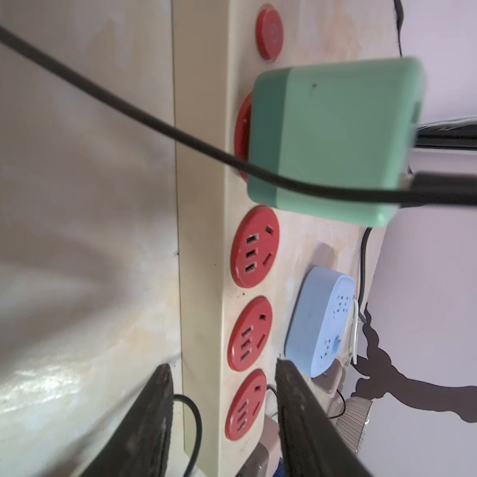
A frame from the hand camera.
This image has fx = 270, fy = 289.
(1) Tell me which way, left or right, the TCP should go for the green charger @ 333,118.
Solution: Hmm, right.
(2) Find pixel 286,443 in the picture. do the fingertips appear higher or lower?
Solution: The fingertips are higher in the picture.
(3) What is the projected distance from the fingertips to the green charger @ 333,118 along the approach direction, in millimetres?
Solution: Roughly 16mm.
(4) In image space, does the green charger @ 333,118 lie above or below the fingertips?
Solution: The green charger @ 333,118 appears above the fingertips in the picture.
